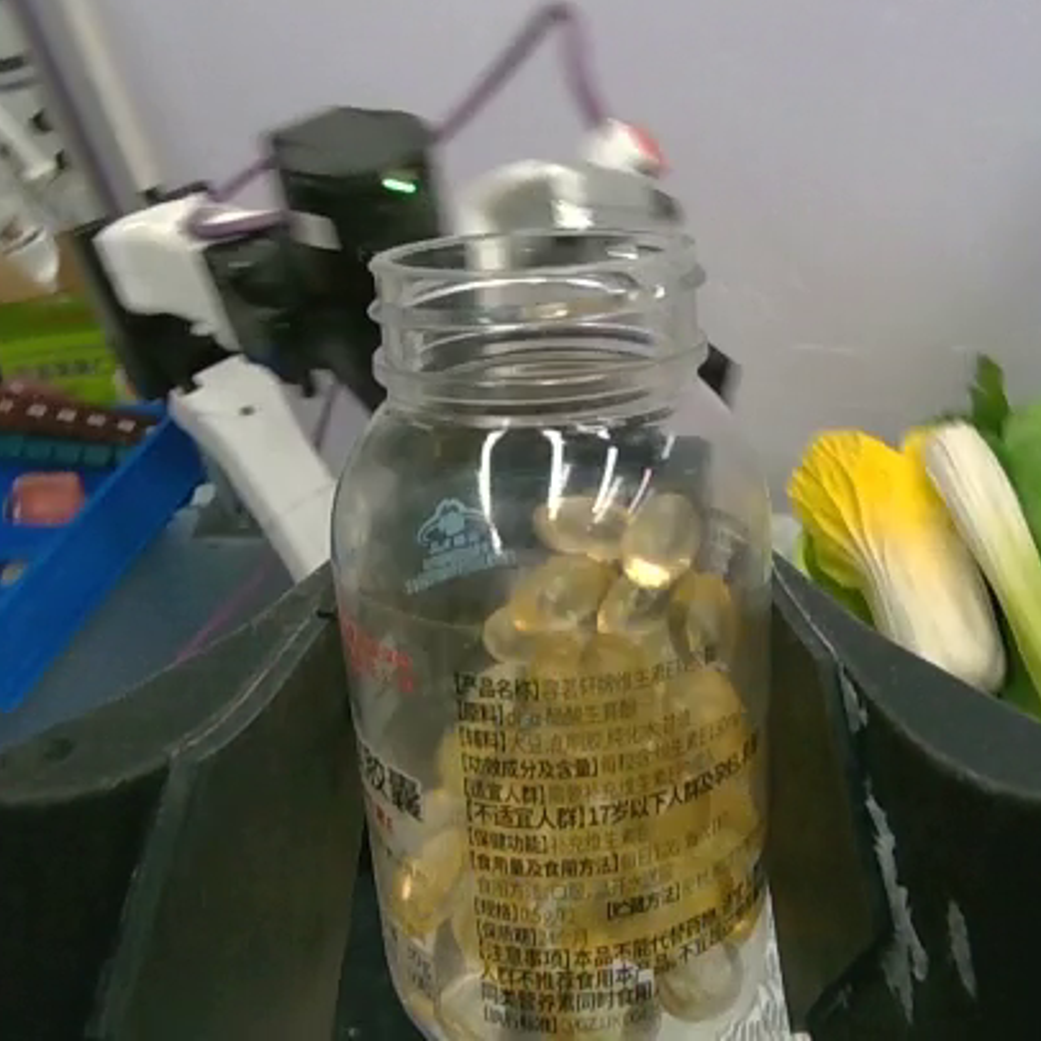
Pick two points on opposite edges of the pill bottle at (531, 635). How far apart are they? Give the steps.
Physical span ≈ 4.7 cm
Edges: (344, 635), (765, 635)
Span in pixels = 765 - 344 = 421 px
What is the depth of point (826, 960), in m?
0.097
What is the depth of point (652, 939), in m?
0.108
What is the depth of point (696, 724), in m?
0.106
